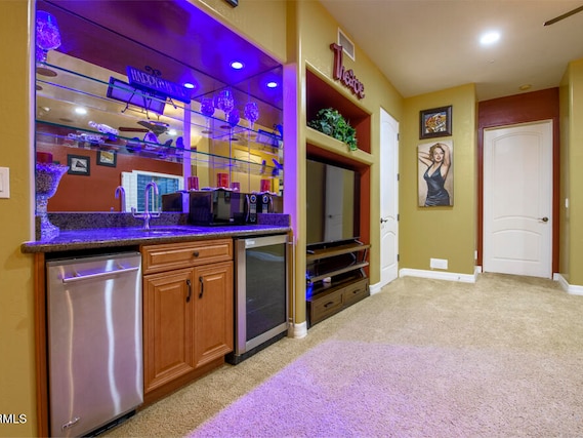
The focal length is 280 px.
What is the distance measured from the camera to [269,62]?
2.53 m

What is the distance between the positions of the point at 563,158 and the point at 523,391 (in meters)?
4.21

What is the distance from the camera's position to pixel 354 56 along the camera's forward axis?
132 inches

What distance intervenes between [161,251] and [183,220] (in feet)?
3.14

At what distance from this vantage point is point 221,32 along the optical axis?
7.00 feet

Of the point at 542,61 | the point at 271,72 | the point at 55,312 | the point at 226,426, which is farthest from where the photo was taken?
the point at 542,61

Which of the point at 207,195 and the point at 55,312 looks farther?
the point at 207,195

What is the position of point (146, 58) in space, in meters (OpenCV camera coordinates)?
(-1.24, -1.36, 2.37)

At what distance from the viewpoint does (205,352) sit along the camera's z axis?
1757 millimetres

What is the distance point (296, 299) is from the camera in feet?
8.05

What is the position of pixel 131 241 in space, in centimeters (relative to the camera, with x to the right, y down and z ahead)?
(-79, 11, 138)

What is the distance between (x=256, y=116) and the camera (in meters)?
2.85

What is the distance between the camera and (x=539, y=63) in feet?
12.9

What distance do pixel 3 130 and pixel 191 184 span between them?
1.38m

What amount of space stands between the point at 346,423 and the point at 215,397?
0.74 m

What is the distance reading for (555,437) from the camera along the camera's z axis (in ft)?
4.60

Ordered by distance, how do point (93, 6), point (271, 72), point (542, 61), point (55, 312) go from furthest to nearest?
point (542, 61) → point (271, 72) → point (93, 6) → point (55, 312)

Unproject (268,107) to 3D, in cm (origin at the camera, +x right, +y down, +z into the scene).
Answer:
(-26, -127, 322)

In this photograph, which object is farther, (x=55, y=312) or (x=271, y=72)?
(x=271, y=72)

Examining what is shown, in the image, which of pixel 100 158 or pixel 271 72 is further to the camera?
pixel 271 72

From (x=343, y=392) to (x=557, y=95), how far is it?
5736 millimetres

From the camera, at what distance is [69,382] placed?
1.18m

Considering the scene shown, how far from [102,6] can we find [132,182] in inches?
46.7
